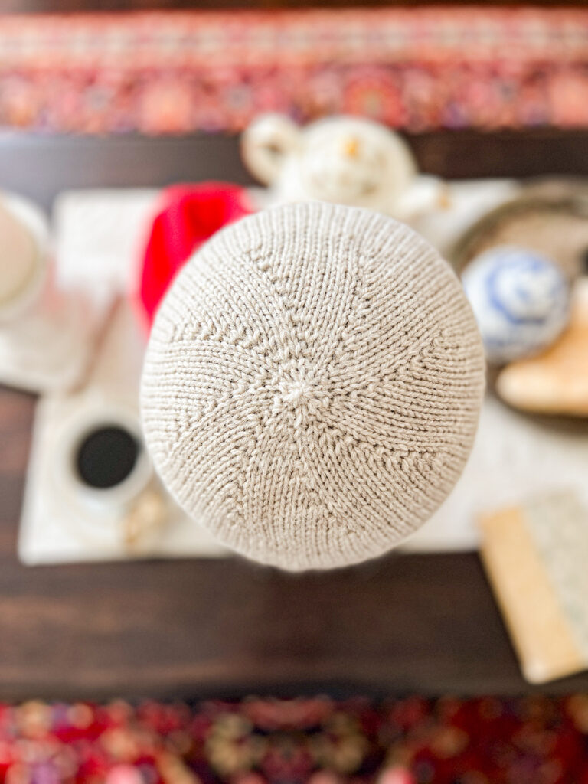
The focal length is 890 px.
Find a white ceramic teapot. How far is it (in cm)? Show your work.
Position in the image: (338, 164)
Opposite edges: (242, 141), (443, 190)
Apparent size = √((443 - 242)² + (190 - 141)²) = 207 px
True size ≈ 19.5 cm
Distance from the camera = focal length × true size / apparent size = 890 × 19.5 / 207 = 83.8 cm
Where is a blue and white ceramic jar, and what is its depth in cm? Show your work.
Position in the image: (517, 302)
Opposite edges: (501, 246), (529, 355)
Apparent size = √((529 - 501)² + (355 - 246)²) = 113 px
True size ≈ 10.4 cm
Distance from the camera = focal length × true size / apparent size = 890 × 10.4 / 113 = 81.9 cm
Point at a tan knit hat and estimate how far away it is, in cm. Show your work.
Position in the image: (311, 384)
Opposite edges: (280, 566), (346, 208)
Apparent size = √((346 - 280)² + (566 - 208)²) = 364 px
True size ≈ 23.7 cm
Distance from the camera = focal length × true size / apparent size = 890 × 23.7 / 364 = 57.9 cm
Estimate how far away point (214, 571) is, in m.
0.847
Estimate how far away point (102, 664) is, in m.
0.828
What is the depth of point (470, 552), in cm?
84.8
